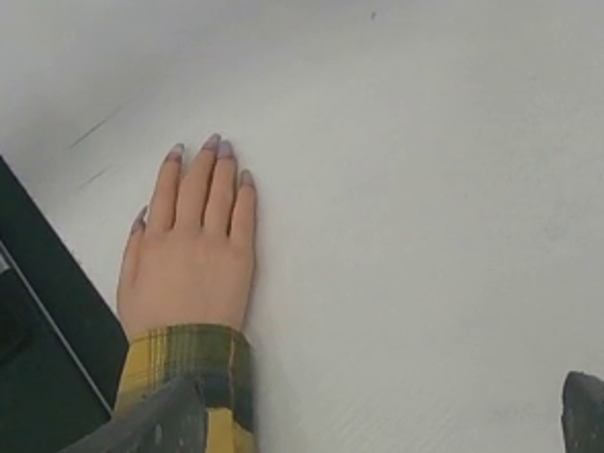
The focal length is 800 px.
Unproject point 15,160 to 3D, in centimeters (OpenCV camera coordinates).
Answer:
(-21.2, -4.7, 62.7)

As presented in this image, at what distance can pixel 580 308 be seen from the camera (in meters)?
0.427

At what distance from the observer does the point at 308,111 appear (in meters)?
0.564

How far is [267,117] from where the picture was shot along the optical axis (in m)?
0.572

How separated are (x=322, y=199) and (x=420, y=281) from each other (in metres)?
0.092

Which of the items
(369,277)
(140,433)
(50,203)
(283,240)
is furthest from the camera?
(50,203)

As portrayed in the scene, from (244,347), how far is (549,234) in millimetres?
189

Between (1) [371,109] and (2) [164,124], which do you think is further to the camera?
(2) [164,124]

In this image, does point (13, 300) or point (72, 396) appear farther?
point (13, 300)

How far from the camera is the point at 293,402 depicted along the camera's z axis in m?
0.451

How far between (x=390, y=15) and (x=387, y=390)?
0.287 meters

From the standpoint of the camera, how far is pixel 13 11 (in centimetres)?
72.8

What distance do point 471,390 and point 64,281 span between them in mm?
287

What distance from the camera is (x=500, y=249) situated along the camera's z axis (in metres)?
0.461

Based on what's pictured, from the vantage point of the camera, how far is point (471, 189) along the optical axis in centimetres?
48.9

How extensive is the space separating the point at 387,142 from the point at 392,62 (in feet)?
0.227

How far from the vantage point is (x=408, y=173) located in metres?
0.510

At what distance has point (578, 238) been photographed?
449 mm

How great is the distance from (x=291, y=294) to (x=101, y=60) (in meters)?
0.283

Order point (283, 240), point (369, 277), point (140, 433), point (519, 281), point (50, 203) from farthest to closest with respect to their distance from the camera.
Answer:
point (50, 203) → point (283, 240) → point (369, 277) → point (519, 281) → point (140, 433)

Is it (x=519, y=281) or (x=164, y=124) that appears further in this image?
(x=164, y=124)

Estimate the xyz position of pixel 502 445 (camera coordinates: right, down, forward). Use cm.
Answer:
(10.4, 11.4, 40.0)

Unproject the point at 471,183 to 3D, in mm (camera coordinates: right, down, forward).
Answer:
(105, -27, 491)
